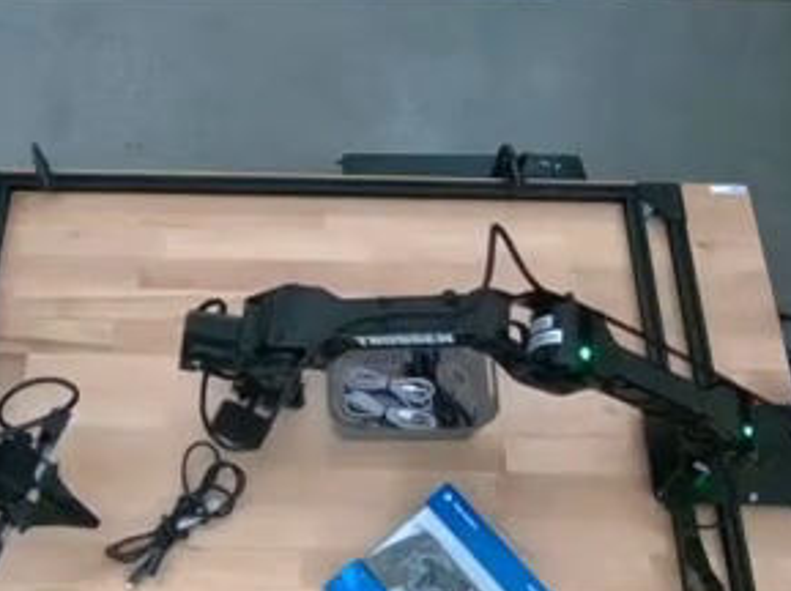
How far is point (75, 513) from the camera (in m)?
0.920
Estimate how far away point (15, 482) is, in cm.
82.6
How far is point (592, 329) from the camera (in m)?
0.820
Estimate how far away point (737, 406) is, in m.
0.918
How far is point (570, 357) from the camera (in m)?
0.784
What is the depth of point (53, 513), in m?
0.891
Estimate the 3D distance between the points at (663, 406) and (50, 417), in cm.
62.4
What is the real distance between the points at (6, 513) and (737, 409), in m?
0.765
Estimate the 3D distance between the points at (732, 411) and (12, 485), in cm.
73.2
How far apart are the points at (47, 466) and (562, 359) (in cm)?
52.5
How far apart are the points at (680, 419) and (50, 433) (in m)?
0.648
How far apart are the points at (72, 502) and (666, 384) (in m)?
0.616
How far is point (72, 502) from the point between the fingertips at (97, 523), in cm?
3.6
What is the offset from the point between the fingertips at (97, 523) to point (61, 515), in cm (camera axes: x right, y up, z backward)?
-3.1, 1.3, 2.2
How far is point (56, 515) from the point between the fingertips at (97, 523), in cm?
4.6
